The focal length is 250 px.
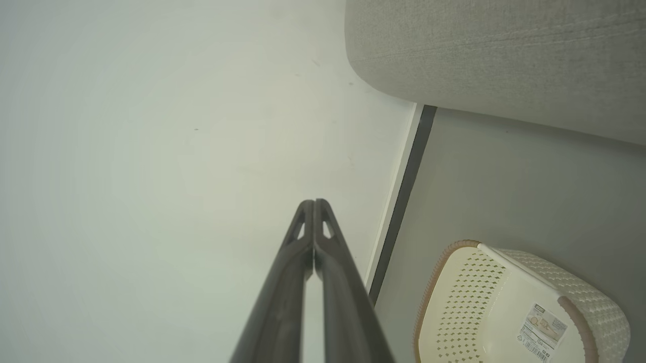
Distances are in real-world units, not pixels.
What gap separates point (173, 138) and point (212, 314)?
0.53 meters

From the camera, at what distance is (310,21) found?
0.50 m

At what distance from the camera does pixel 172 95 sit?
1.610 ft

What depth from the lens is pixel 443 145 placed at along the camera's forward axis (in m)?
0.60

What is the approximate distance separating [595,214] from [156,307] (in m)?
0.96

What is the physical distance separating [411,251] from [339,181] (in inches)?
11.25

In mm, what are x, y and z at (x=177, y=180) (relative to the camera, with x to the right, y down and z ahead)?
(-328, -3, 558)

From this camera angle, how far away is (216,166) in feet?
1.86

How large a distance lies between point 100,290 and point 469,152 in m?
0.95

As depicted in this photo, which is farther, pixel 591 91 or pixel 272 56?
pixel 272 56

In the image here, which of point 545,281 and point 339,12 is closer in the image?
point 545,281

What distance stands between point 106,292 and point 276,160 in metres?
0.56

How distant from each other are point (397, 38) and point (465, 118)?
0.36m

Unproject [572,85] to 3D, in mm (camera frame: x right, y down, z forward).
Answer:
(153, -59, 144)

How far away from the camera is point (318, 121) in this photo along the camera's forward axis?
583 mm

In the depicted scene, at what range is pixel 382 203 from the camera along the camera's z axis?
2.375ft

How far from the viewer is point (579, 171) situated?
1.137 feet

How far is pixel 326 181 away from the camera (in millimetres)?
651

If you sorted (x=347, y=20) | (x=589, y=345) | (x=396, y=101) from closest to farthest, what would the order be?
(x=589, y=345), (x=347, y=20), (x=396, y=101)

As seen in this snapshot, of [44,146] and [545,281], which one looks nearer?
[545,281]

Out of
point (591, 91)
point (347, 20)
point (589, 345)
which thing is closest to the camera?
point (591, 91)

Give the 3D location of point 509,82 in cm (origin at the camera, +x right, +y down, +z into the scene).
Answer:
(14.2, -7.6, 18.3)

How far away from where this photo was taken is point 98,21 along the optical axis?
0.41m
